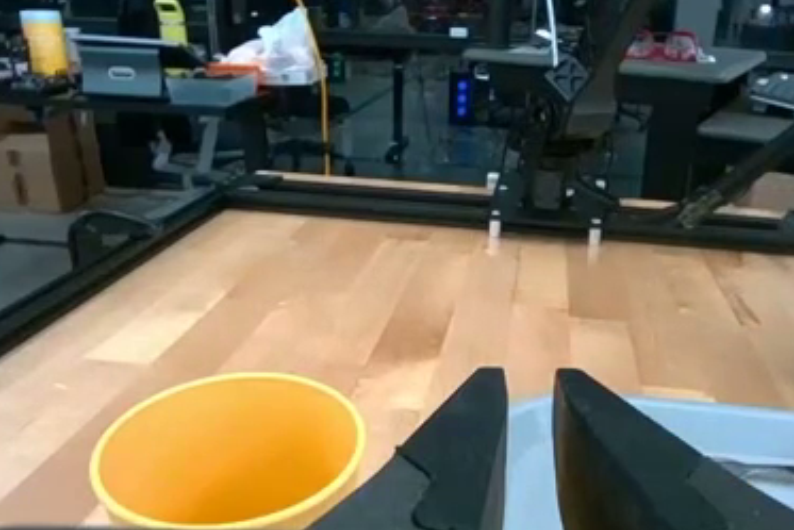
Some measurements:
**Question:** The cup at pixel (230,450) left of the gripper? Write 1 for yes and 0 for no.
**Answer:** 1

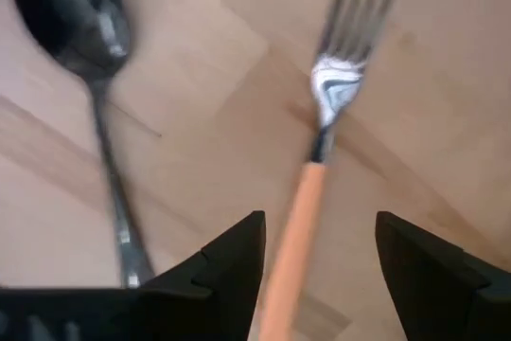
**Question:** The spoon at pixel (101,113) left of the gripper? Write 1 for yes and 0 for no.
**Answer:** 1

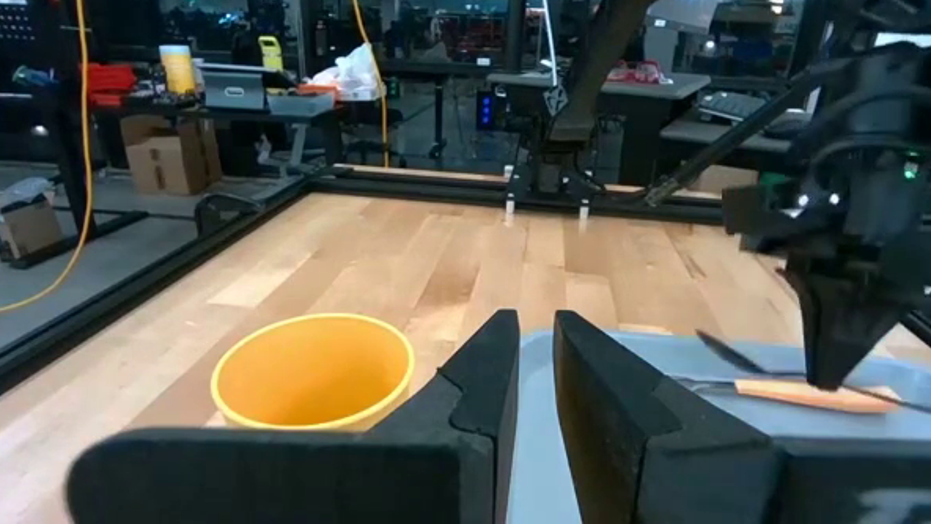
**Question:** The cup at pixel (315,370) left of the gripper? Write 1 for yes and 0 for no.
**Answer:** 1

